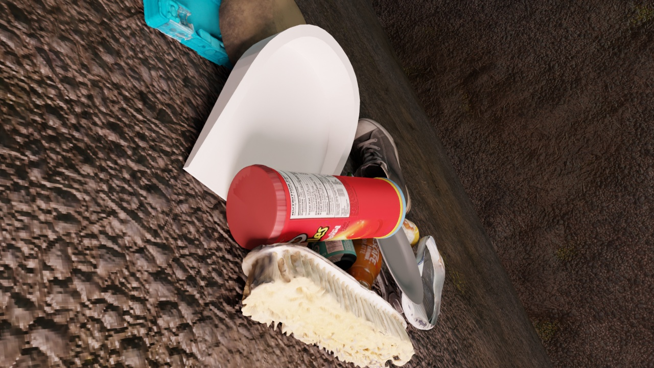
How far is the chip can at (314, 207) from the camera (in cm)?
54.1
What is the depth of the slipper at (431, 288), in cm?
85.1
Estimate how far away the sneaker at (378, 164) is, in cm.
94.9
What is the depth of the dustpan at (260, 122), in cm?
57.6
